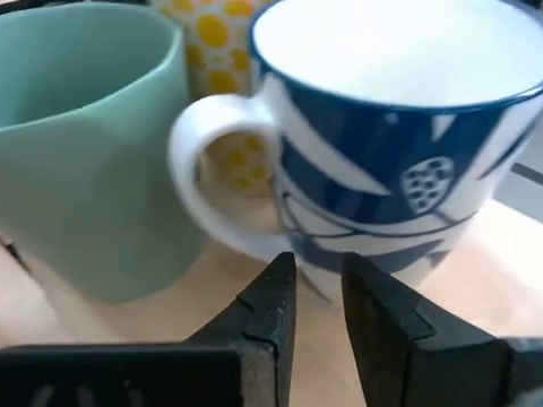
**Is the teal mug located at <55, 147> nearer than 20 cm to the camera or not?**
Yes.

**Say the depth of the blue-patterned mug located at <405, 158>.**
8.3 cm.

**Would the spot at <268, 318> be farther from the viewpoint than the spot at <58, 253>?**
No.

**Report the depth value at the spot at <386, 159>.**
8.4 cm.

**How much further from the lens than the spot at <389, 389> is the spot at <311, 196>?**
3.1 cm.

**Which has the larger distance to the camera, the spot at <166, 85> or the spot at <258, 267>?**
The spot at <258, 267>.

